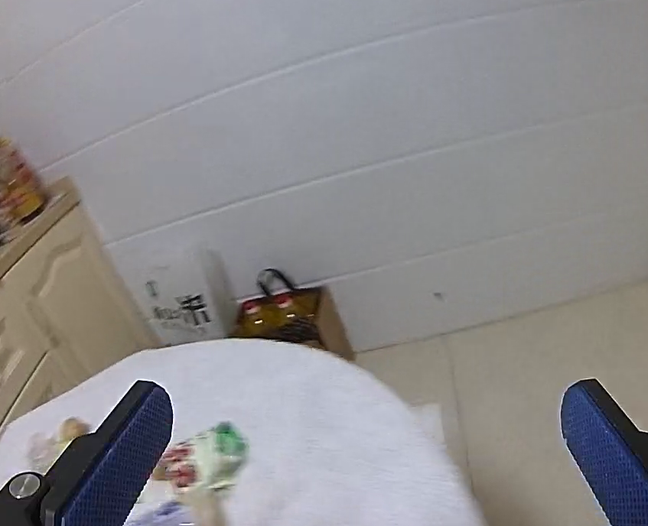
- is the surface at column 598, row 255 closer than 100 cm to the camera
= No.
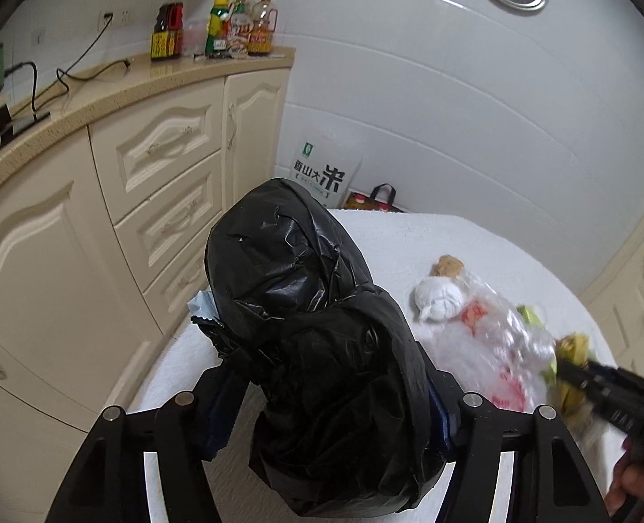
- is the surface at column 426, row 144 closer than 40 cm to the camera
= No.
